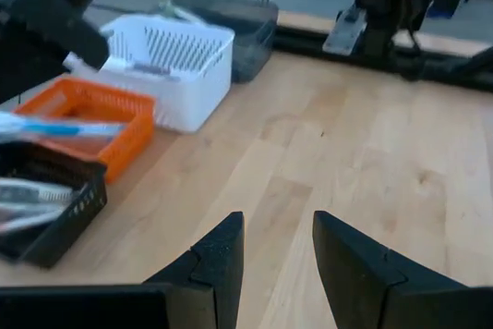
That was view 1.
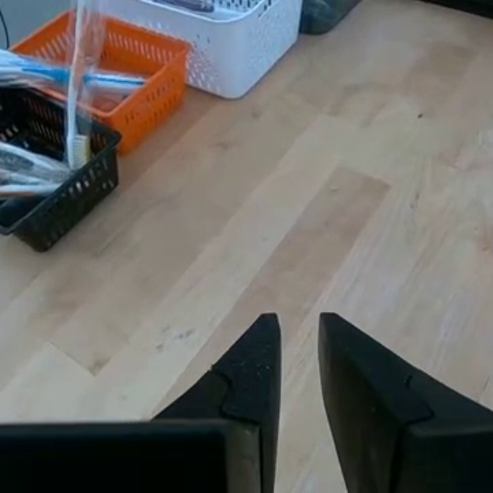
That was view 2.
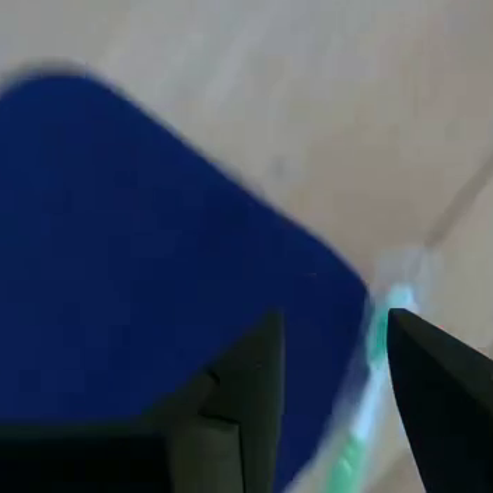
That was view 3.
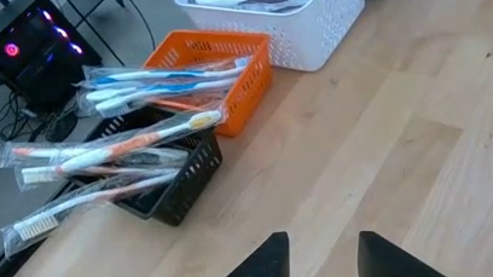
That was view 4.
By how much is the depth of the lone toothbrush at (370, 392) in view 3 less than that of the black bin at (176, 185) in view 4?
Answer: 0.171 meters
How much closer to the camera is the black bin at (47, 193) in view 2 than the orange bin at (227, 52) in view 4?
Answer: 0.131 meters
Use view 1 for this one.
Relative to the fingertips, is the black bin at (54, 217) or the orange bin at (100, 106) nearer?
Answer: the black bin
